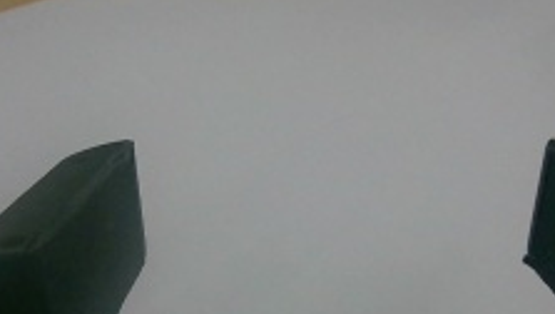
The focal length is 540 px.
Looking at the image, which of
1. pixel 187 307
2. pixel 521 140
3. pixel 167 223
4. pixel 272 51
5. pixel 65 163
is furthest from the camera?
pixel 272 51

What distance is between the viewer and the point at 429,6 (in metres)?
0.38

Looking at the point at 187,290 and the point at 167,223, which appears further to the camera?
the point at 167,223

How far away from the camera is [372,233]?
0.728 feet

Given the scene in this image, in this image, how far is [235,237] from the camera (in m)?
0.22

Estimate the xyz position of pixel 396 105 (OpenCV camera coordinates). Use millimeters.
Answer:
(65, -27, 291)

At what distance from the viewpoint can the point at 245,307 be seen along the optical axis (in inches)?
7.70

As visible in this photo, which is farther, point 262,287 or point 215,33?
point 215,33

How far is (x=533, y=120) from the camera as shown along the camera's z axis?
0.28 metres

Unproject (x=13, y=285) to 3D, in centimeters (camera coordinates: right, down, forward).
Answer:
(-3.4, 1.7, 7.1)

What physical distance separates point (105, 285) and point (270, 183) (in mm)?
159

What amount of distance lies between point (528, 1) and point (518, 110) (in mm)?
143

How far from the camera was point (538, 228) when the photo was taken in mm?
100

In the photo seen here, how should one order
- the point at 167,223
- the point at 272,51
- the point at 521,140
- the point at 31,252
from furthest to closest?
the point at 272,51
the point at 521,140
the point at 167,223
the point at 31,252

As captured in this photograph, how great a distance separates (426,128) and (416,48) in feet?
0.27

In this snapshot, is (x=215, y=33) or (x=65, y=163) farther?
(x=215, y=33)

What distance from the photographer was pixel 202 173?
252mm

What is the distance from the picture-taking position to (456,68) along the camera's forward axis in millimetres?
319

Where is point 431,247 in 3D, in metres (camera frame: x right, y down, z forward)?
(0.063, 0.037, 0.215)

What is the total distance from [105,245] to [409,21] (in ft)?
1.04

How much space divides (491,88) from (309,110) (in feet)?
0.35

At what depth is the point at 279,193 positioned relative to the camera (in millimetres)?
241

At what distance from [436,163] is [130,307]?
0.15m
